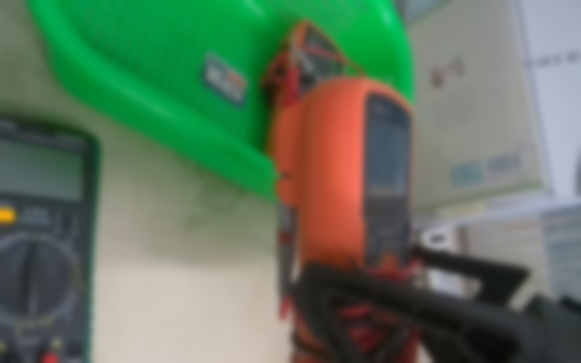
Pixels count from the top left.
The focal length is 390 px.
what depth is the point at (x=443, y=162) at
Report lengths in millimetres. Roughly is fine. 590
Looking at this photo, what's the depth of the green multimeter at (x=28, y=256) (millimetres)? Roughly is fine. 219
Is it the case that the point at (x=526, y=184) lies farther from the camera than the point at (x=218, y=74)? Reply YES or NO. YES.
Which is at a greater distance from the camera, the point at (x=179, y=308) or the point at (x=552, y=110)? point at (x=552, y=110)
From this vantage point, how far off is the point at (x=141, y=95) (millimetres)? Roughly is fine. 231
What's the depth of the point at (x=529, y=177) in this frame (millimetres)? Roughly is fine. 513
